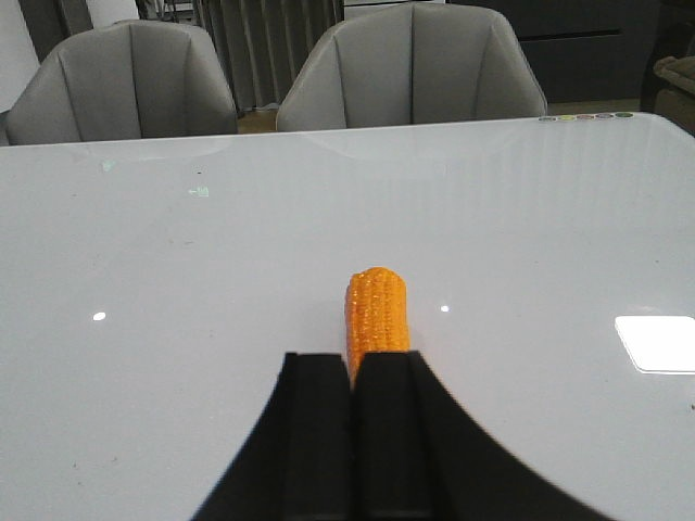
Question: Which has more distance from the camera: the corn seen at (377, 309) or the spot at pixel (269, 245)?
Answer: the spot at pixel (269, 245)

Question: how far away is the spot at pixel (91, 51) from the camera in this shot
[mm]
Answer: 1154 millimeters

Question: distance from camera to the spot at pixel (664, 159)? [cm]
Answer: 67.1 centimeters

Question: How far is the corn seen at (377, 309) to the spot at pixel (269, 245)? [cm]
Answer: 21.5 centimeters

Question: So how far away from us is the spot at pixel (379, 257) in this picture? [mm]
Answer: 511 millimeters

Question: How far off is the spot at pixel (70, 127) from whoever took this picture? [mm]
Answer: 1159 millimeters

